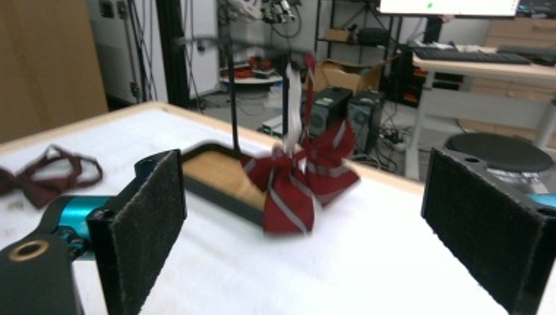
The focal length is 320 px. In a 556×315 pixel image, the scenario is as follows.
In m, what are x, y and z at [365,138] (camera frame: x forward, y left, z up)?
(1.834, -0.497, 0.109)

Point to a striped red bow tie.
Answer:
(297, 175)

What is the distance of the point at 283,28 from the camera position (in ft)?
10.98

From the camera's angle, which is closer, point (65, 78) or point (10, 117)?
point (10, 117)

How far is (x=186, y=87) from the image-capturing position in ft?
5.05

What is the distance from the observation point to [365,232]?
37.7cm

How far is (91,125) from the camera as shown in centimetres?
65.6

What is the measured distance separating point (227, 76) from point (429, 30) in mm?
1681

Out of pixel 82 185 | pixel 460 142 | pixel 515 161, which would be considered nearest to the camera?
pixel 82 185

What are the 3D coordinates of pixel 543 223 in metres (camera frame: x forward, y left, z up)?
(0.063, -0.052, -0.013)

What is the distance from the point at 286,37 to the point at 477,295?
341.2cm

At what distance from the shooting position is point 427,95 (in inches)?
67.05

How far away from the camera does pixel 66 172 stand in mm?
474

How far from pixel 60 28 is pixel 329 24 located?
2.38 meters

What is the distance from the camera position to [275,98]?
9.153 ft

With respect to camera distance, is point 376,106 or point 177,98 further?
point 376,106

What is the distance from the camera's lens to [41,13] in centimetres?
159.5

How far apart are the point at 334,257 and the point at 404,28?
3.01 metres
